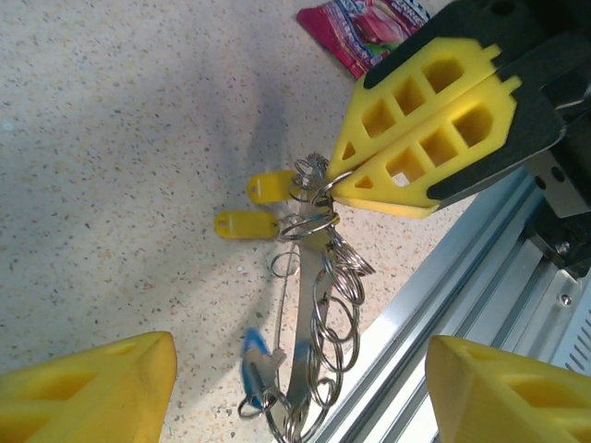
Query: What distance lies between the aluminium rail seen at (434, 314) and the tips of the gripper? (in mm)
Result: Estimated at 233 millimeters.
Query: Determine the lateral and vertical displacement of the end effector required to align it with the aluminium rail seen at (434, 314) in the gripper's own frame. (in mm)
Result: Go 110 millimeters to the right and 128 millimeters down.
